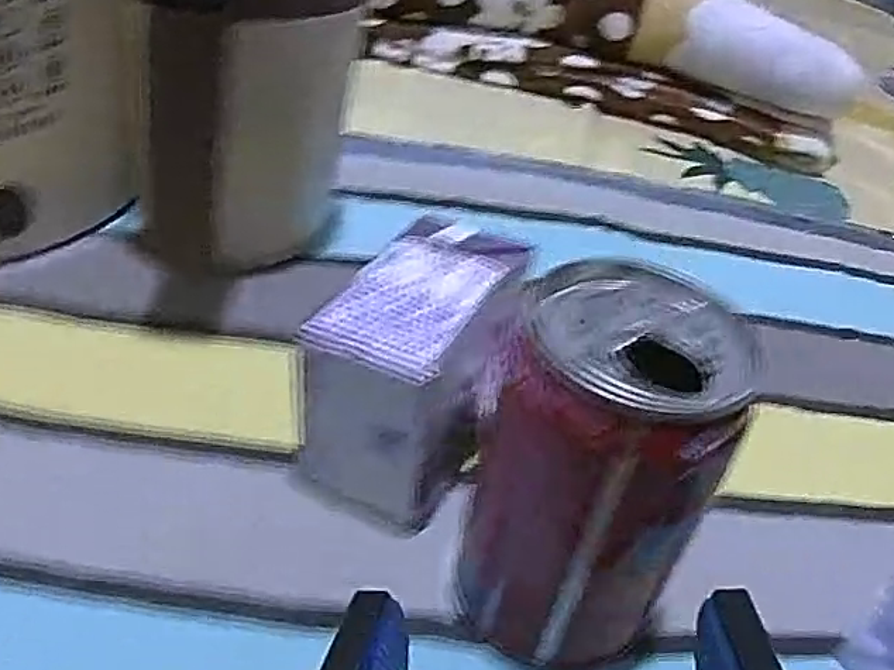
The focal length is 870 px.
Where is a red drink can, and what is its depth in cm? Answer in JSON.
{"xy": [626, 375], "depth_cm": 15.6}
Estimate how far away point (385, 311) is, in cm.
20.3
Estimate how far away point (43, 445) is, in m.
0.210
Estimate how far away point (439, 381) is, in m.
0.198
